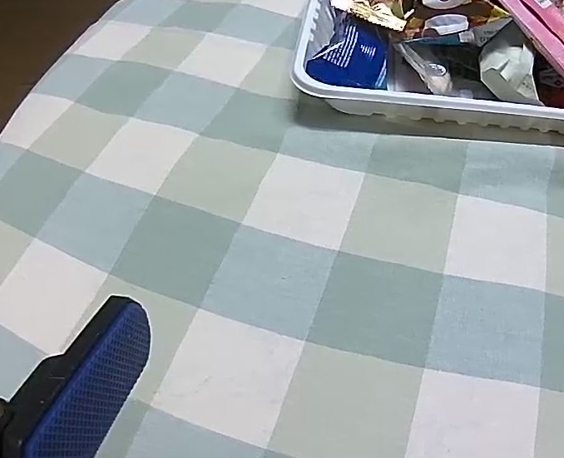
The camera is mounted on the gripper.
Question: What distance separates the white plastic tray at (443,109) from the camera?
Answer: It's about 28.0 cm away.

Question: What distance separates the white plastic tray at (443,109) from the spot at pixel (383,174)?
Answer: They're about 5.3 cm apart.

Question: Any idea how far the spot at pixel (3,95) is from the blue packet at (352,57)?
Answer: My estimate is 122.6 cm.

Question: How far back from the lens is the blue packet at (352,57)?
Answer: Maybe 31.1 cm.

